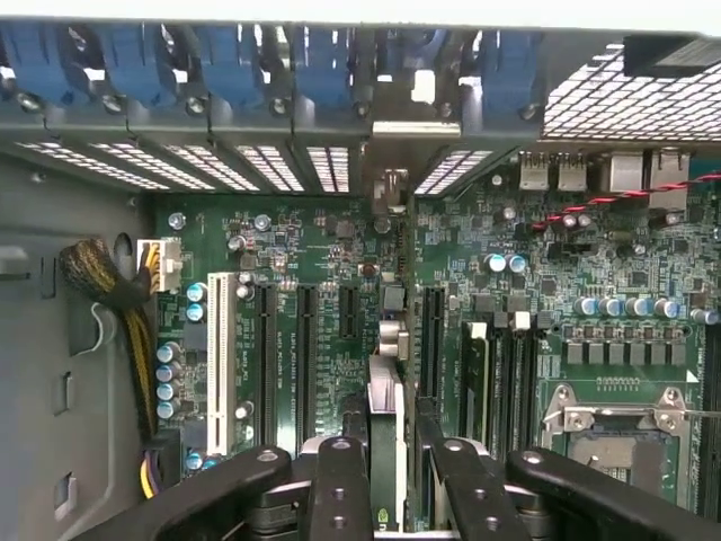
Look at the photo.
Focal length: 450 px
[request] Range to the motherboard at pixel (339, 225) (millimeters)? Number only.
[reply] 216
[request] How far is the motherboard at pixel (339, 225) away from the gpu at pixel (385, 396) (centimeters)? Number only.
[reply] 10.0
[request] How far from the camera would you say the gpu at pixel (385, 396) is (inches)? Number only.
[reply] 5.5
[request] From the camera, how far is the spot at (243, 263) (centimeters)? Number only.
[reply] 21.6
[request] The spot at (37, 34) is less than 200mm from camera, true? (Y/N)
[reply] Y.
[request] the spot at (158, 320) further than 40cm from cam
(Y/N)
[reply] N.
